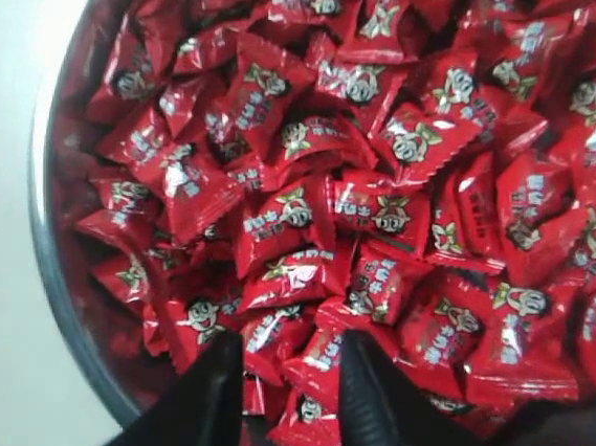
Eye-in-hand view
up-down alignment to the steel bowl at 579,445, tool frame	Down: 1.1 inches.
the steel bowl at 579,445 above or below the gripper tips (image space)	Below.
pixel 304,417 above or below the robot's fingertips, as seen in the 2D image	Below.
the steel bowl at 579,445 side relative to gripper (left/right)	Right.
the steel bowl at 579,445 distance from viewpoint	5.3 inches.
